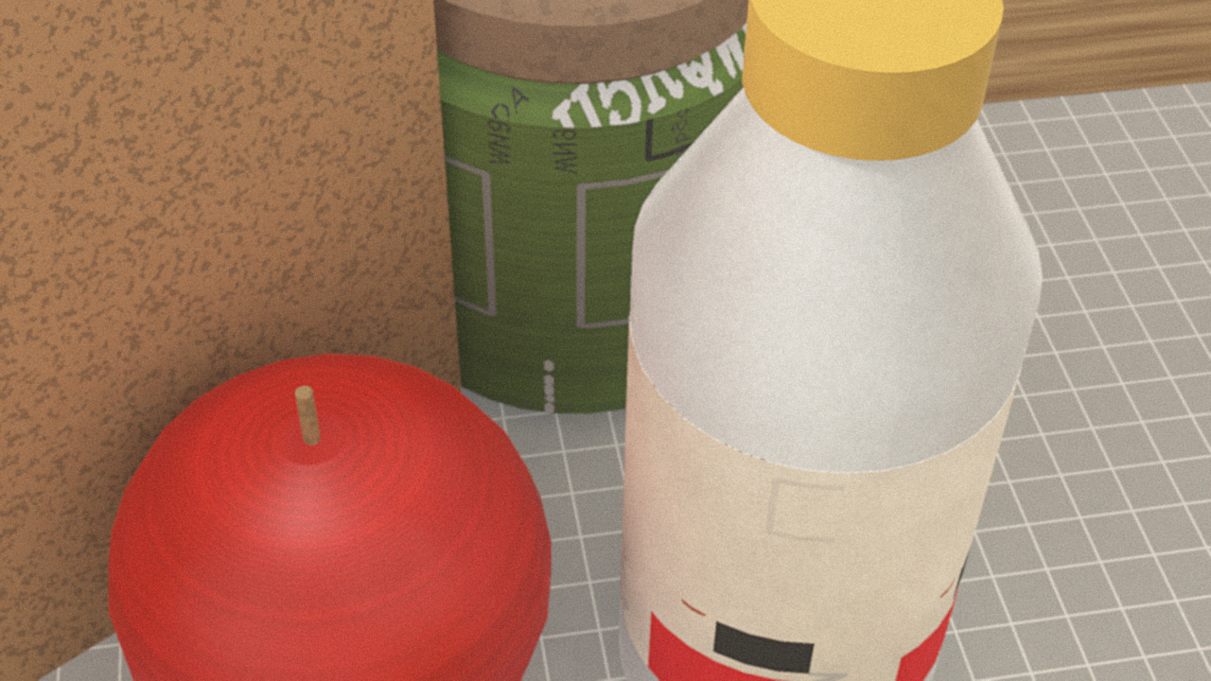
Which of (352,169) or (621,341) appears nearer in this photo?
(352,169)

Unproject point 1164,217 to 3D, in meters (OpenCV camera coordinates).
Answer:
(0.126, -0.028, 0.379)

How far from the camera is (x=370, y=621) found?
0.778 feet

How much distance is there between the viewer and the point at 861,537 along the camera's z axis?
232 mm

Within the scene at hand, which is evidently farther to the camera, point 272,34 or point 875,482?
point 272,34

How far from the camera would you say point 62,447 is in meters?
0.26

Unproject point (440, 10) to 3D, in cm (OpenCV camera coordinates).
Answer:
(-2.7, -5.3, 27.2)

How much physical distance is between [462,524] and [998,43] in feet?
0.78

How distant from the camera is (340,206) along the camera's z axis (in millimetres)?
275

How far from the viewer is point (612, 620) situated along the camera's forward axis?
0.992ft

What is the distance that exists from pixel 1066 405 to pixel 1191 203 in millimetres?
74

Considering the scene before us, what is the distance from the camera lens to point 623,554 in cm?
27.7

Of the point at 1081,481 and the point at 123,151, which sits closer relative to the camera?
the point at 123,151

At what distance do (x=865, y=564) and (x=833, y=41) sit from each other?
0.260 ft

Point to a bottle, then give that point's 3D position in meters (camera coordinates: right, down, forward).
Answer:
(822, 353), at (0.027, 0.002, 0.210)

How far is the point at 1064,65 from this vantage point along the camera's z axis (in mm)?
418

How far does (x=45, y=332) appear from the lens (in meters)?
0.25

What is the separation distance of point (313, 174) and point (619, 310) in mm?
68
